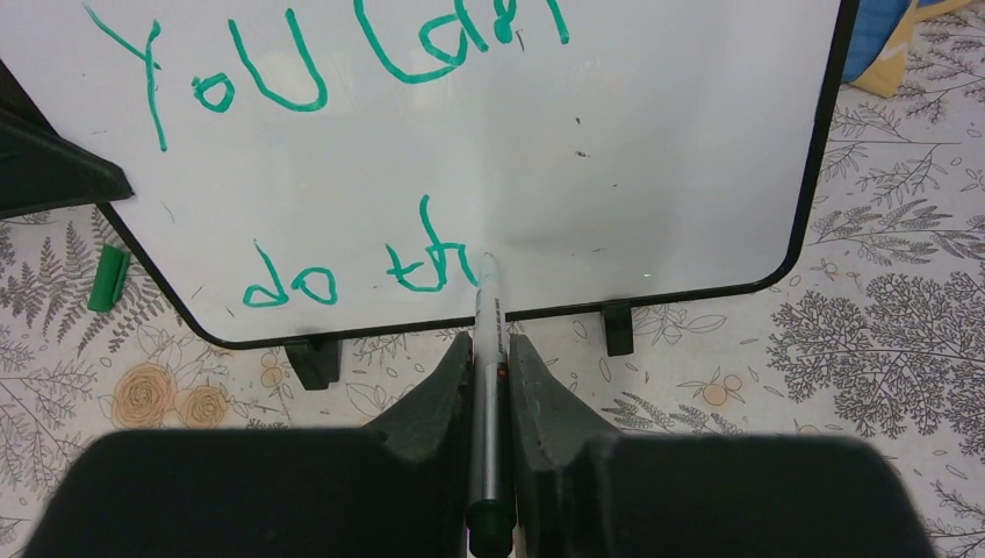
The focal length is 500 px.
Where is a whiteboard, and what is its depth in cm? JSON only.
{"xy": [589, 127], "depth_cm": 19.4}
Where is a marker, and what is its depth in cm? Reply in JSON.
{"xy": [490, 512], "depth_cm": 8.6}
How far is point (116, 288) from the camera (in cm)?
30.8
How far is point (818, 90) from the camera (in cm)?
18.5
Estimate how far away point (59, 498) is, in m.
0.031
